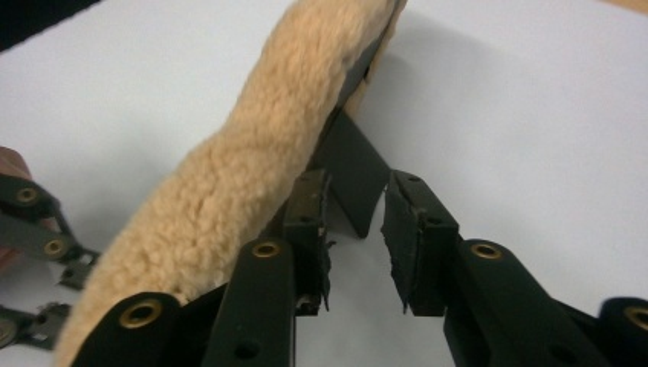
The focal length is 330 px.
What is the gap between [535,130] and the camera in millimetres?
224

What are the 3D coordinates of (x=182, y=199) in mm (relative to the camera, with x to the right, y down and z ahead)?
(-37, 4, 88)

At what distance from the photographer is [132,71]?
0.308 meters

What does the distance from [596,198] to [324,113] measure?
18.6 centimetres

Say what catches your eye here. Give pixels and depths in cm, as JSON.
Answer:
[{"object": "fleece", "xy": [252, 161], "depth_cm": 9.6}]

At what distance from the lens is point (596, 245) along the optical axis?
0.183m

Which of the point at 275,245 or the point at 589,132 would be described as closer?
the point at 275,245

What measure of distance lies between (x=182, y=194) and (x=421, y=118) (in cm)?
19.4

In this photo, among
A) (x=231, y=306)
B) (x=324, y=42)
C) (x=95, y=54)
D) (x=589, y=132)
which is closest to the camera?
(x=231, y=306)

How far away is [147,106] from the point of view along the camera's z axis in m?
0.283

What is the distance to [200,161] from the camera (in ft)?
0.309

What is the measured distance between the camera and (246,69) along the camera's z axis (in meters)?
0.290

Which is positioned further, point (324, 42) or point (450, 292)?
point (324, 42)

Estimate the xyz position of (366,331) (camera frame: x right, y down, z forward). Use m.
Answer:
(0.023, 0.079, 0.177)

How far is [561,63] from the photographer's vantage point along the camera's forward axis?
250 mm

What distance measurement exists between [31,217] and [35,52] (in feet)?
1.016

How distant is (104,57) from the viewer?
0.324 meters

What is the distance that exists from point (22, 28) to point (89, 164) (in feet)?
0.799
